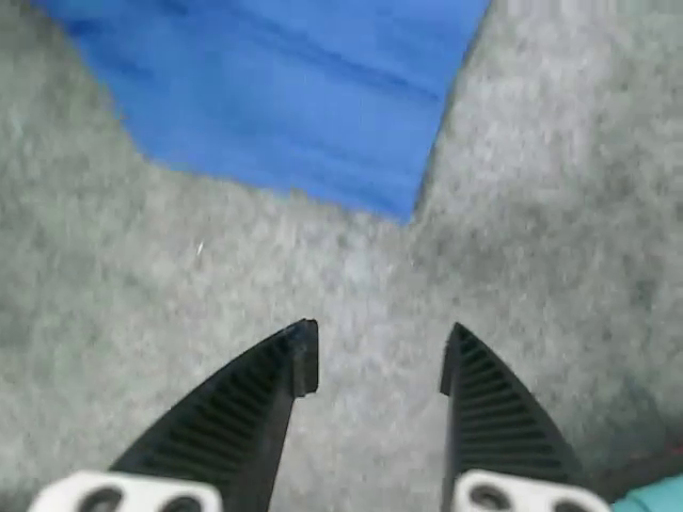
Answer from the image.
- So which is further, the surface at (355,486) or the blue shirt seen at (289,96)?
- The surface at (355,486)
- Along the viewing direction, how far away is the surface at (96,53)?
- Roughly 15.6 centimeters
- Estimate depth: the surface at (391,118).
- Roughly 16.5 centimeters
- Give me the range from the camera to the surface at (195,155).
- Roughly 16.7 centimeters
